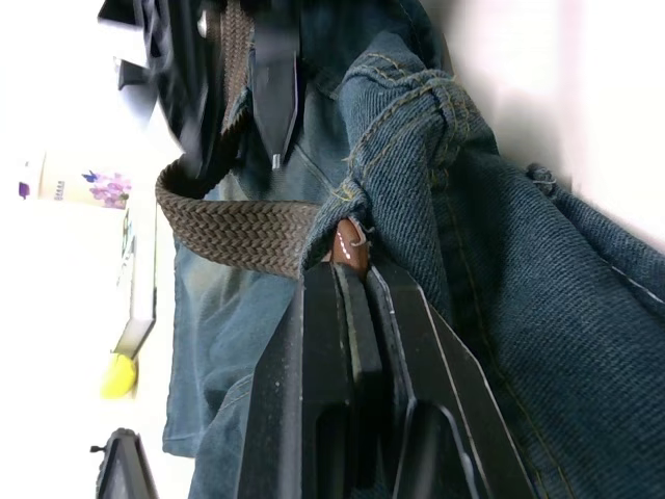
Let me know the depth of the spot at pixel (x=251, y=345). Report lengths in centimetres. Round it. 23 cm
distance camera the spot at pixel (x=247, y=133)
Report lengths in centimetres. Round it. 20 cm
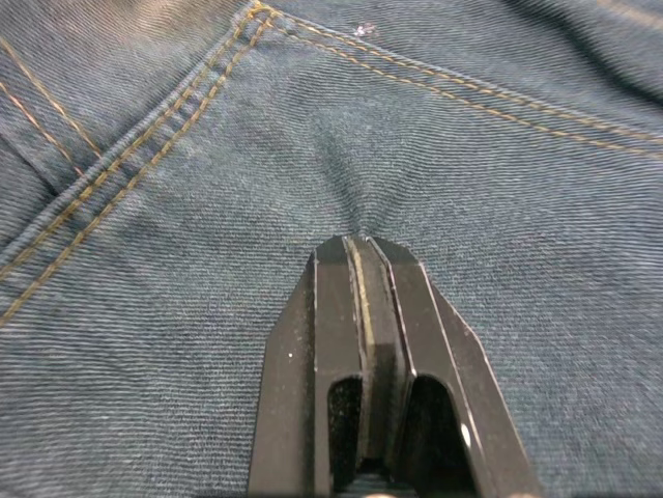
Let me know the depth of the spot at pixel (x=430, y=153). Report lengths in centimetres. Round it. 11 cm
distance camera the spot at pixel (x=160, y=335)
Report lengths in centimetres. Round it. 9 cm
